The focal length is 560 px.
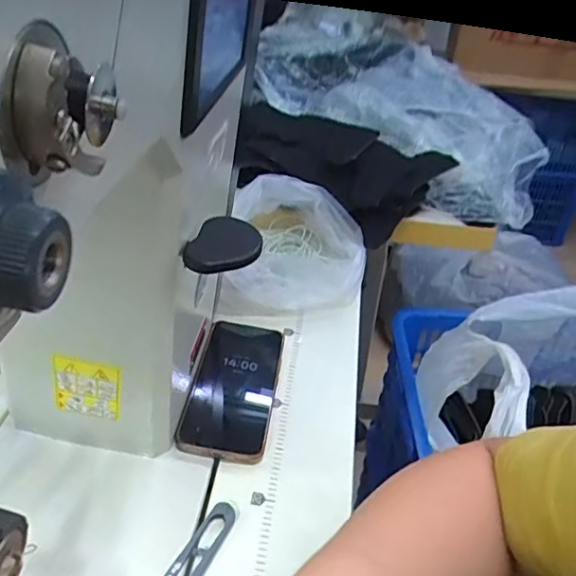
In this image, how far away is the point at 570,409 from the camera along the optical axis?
2.832 ft

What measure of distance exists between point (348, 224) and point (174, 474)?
36.4 centimetres

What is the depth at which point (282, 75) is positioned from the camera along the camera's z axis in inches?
35.22

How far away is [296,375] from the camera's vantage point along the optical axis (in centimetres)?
55.2

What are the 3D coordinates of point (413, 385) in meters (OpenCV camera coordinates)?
(0.170, 0.132, 0.756)

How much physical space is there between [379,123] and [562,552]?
0.603 metres

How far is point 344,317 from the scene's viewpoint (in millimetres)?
604

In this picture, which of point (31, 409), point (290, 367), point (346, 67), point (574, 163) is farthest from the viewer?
point (574, 163)

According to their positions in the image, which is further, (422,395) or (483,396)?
(483,396)

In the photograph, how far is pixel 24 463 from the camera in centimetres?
42.9

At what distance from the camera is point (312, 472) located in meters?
0.467

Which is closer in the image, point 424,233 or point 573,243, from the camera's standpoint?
point 424,233

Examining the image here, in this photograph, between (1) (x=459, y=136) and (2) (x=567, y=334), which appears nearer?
(1) (x=459, y=136)

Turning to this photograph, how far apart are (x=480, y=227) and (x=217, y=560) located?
0.510 meters

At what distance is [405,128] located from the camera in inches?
30.09

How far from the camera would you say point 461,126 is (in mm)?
779

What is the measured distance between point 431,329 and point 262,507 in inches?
21.14

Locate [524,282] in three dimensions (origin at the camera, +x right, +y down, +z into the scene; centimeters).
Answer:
(63.3, -1.4, 149.5)

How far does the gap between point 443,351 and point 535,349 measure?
0.898ft

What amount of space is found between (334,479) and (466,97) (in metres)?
0.550

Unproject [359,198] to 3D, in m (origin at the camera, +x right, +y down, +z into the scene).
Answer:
(0.091, -0.114, 0.708)

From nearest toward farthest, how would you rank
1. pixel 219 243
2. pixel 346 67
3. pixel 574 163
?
pixel 219 243, pixel 346 67, pixel 574 163

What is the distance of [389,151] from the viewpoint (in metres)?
0.767
